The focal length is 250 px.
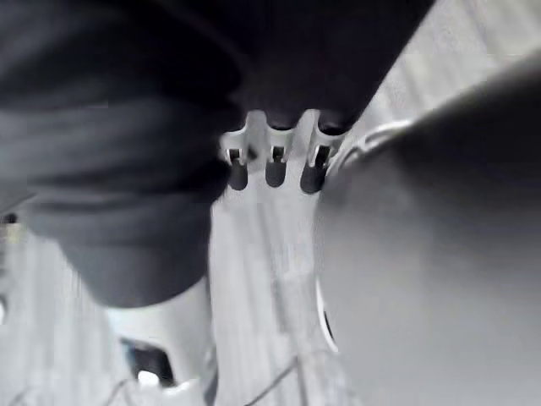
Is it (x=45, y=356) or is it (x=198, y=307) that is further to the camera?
(x=45, y=356)

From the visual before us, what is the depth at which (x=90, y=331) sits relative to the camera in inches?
29.98

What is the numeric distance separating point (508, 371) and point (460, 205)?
4.7 cm

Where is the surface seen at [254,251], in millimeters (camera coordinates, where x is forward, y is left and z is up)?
(645, 25, -100)

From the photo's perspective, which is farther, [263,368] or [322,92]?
[263,368]

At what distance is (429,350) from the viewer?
0.082 metres

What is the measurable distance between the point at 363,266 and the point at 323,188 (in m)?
0.070

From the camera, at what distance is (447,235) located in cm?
7.8

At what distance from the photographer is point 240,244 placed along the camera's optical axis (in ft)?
2.174

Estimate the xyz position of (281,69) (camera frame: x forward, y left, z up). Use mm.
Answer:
(72, -5, 40)

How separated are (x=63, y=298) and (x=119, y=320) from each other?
100.1 centimetres

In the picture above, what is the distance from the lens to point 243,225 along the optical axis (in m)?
0.671

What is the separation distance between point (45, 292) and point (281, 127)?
1.094 meters

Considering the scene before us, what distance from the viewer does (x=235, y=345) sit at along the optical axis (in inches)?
23.99

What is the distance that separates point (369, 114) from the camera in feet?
2.040

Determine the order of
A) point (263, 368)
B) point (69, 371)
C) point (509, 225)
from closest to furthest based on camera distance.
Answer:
point (509, 225)
point (263, 368)
point (69, 371)

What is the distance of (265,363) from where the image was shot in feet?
1.893

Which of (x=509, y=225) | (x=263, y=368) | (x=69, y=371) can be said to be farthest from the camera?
(x=69, y=371)

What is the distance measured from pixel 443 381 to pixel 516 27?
2.786ft

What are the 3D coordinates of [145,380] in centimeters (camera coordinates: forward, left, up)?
(7.4, 3.4, -4.9)

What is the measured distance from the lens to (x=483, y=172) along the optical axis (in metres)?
0.073

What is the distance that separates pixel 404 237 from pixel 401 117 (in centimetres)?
62.1
